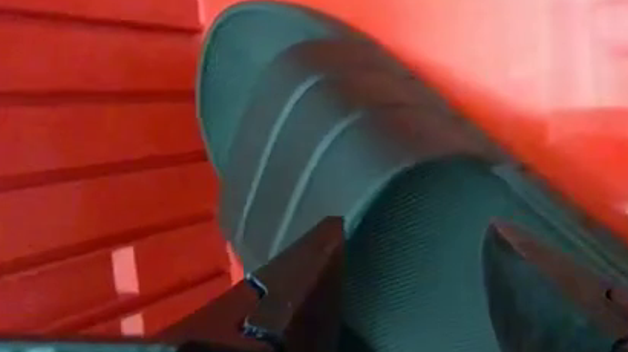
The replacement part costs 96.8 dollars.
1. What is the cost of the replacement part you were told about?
96.8 dollars
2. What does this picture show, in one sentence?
It shows a dark green slide sandal against bright red surfaces, with dark gripper fingers close to it.
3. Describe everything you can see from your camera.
A dark green slide sandal with raised stripes across its strap lies in front of me. The surfaces around it are bright red, with ridges on the left side. Two dark gripper fingers reach in from the bottom, and parts of the view are blurry.
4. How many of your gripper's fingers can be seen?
Two
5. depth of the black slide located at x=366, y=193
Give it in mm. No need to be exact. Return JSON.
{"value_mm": 149}
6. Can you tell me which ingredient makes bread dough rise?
Yeast
